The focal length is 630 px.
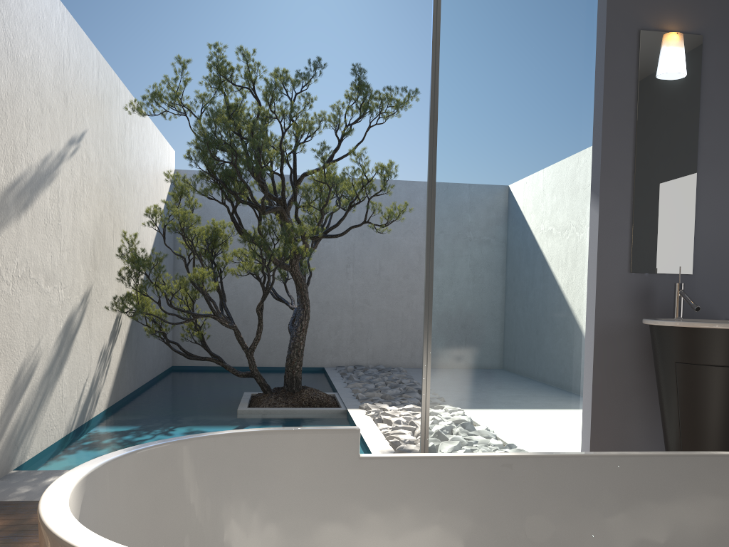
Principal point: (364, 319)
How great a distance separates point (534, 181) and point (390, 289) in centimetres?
589

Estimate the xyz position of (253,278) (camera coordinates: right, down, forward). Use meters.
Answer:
(-1.58, -0.58, 8.99)

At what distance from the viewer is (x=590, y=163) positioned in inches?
135

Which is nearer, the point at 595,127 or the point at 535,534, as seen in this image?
the point at 535,534

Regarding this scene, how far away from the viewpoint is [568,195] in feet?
11.2

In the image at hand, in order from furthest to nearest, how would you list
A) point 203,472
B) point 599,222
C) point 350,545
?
point 599,222, point 350,545, point 203,472

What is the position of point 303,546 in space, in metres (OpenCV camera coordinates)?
(-0.15, 0.57, 1.58)

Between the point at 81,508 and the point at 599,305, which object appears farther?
the point at 599,305

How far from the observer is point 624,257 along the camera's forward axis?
3.35m

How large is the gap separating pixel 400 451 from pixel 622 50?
2.69 metres

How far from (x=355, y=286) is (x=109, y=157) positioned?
4.32m

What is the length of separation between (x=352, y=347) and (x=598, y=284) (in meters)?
6.08

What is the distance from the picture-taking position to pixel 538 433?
136 inches

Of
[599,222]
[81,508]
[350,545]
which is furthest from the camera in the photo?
[599,222]

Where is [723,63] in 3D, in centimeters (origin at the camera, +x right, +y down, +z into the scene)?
(193, -137, 338)

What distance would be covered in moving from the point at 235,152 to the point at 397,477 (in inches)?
156

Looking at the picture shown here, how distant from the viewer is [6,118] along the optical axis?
3476 millimetres

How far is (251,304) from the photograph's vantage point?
900 cm

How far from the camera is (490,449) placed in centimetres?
342

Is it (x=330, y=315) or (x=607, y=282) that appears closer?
(x=607, y=282)

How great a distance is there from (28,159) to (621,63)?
3.42m

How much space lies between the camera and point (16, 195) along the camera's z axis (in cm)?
362

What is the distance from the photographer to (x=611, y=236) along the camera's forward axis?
10.9 feet
